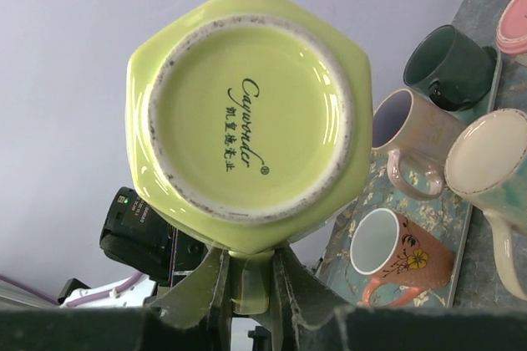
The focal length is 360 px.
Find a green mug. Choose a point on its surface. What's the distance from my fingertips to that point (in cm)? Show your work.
Where the fingertips would meet: at (253, 242), depth: about 15.0 cm
Green mug: at (449, 70), depth: about 46.2 cm
Ahead = object depth - fingertip depth = 46.2 - 15.0 = 31.2 cm
Right of the fingertips: about 25.0 cm
Down from the fingertips: about -18.6 cm
Straight-line distance = sqrt(ahead^2 + right^2 + down^2) = sqrt(31.2^2 + 25.0^2 + (-18.6)^2) = 44.1 cm
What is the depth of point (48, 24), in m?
0.615
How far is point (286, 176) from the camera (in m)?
0.085
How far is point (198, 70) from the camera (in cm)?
8.3
